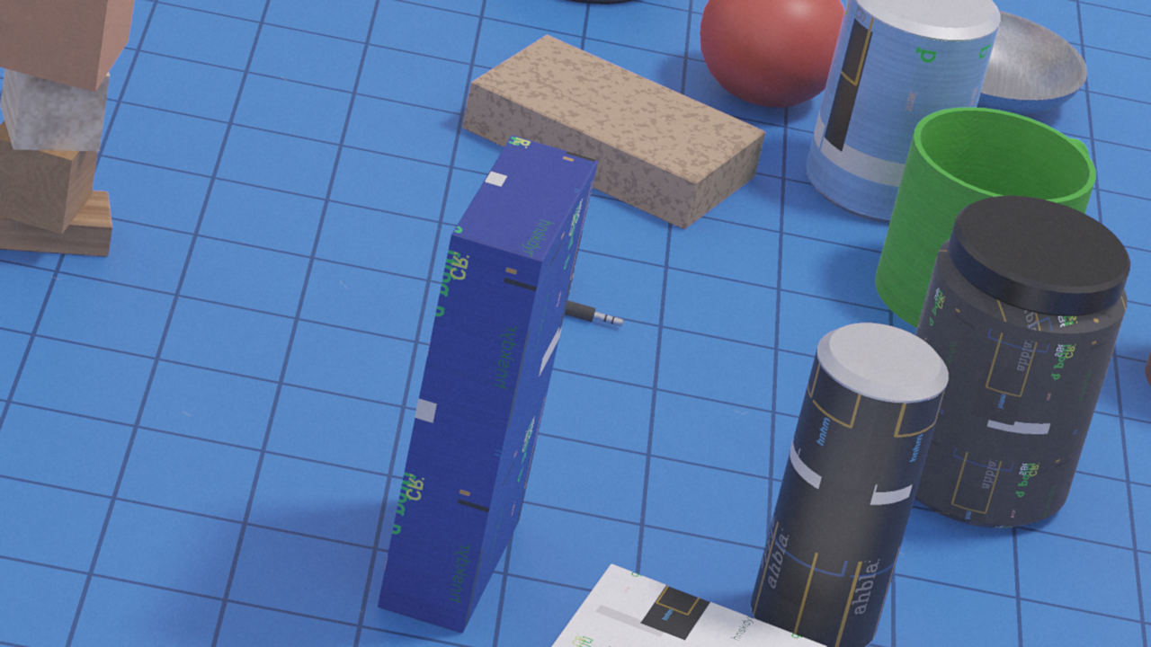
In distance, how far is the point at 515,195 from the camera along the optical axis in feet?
4.748

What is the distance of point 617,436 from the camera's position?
1645 millimetres

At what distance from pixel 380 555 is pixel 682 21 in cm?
54.3

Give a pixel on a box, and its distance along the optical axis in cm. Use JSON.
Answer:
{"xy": [486, 381], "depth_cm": 144.2}

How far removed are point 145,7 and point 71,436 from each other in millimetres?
389

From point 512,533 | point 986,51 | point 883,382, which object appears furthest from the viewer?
point 986,51

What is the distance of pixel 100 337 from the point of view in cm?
163.5

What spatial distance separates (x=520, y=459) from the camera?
1.518 metres

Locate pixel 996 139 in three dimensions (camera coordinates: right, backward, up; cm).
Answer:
(20.2, -180.4, 8.8)

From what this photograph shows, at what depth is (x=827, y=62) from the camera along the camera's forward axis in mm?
1901

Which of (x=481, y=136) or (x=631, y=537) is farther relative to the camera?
(x=481, y=136)

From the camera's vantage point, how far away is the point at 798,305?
1.770 metres

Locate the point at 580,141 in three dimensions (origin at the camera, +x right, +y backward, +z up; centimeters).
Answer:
(0.2, -181.9, 8.8)

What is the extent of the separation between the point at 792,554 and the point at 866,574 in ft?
0.100

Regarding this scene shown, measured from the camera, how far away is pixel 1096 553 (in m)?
1.638

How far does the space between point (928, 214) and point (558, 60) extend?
0.228 meters

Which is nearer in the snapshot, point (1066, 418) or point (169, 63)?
point (1066, 418)

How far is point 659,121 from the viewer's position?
1.839 metres
